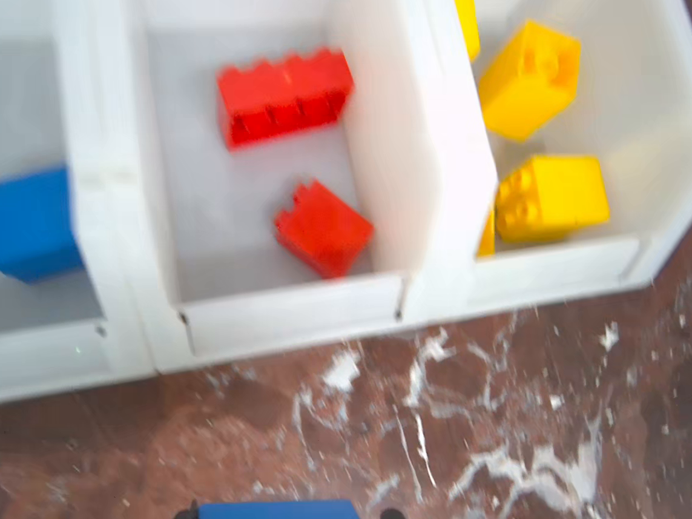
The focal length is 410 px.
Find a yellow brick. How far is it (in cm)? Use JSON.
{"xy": [528, 84], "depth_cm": 20.1}
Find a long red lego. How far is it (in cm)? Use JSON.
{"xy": [290, 97], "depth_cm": 19.0}
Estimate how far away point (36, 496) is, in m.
0.179
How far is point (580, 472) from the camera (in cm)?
21.6
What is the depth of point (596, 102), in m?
0.210
